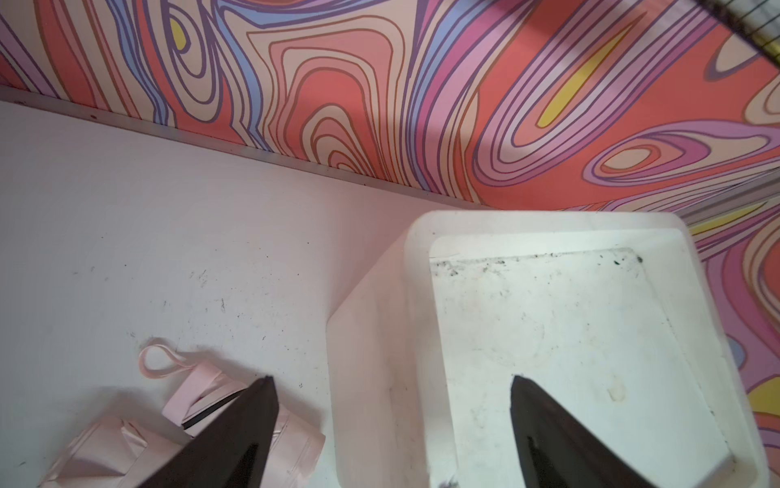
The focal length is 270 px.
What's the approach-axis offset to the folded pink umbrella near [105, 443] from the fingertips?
7.4cm.
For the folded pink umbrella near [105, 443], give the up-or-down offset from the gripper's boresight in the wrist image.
16.6cm down.
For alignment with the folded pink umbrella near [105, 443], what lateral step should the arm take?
24.8cm to the left.
